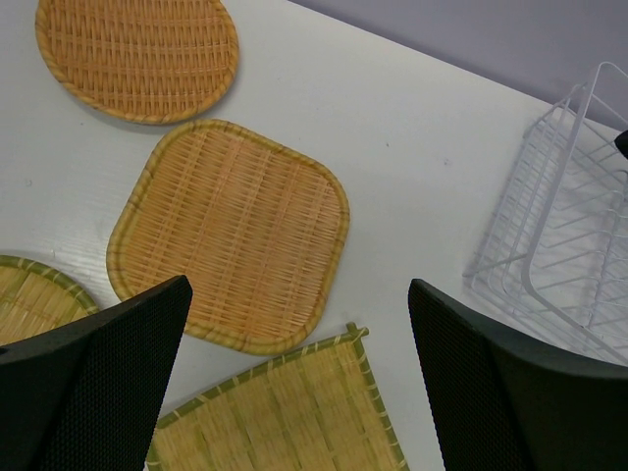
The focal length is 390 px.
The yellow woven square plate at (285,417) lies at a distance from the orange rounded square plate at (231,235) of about 17.7 cm.
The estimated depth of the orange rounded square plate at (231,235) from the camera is 36.9 cm.
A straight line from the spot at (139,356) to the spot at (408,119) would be 43.4 cm long.
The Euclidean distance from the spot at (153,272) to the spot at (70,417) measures 27.4 cm.
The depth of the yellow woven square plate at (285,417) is 35.4 cm.
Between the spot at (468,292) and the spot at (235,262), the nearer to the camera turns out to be the spot at (235,262).
